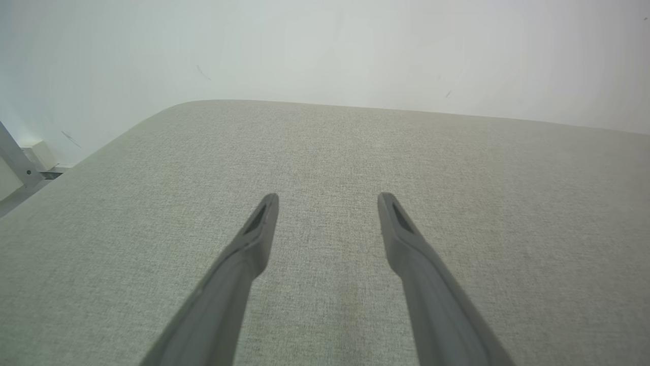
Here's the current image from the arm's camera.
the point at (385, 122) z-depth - 376 millimetres
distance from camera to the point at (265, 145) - 305 millimetres
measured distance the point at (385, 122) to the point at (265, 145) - 187 millimetres
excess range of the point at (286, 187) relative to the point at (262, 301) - 76 millimetres
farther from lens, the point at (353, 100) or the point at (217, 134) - The point at (353, 100)
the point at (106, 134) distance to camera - 688 millimetres
